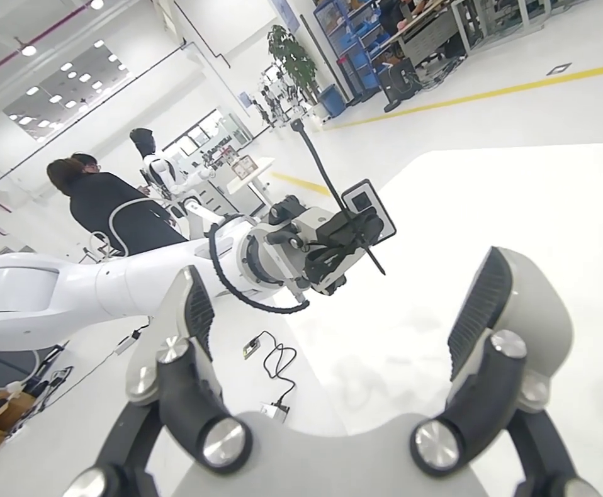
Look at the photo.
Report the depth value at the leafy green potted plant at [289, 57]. 4.75 metres.
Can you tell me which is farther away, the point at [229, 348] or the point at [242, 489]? The point at [229, 348].
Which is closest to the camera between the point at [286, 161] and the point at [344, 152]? The point at [344, 152].
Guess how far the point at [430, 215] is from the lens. 0.54 metres.
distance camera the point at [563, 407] 0.23 metres.
